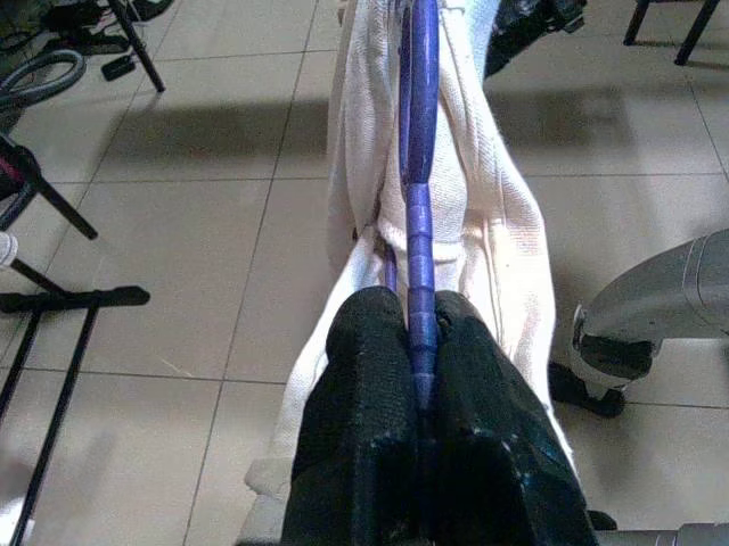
Operator: Estimate depth: point [474, 158].
Robot: The depth is 13.5 cm.
Operator: Check whether the distance from the camera to point [641, 173] exceeds 60 cm. Answer yes or no.
Robot: Yes
Operator: Judge whether point [693, 363] lies more than 50 cm away from the camera. Answer yes or no.
Robot: Yes
Operator: Estimate the distance that separates point [181, 382] and point [693, 363].
Robot: About 98.9 cm, straight-line.
Operator: What is the true 3D distance from point [451, 29] to point [375, 348]?
Robot: 9.8 cm or so.
Operator: depth of point [179, 382]
Robot: Looks like 93.6 cm.
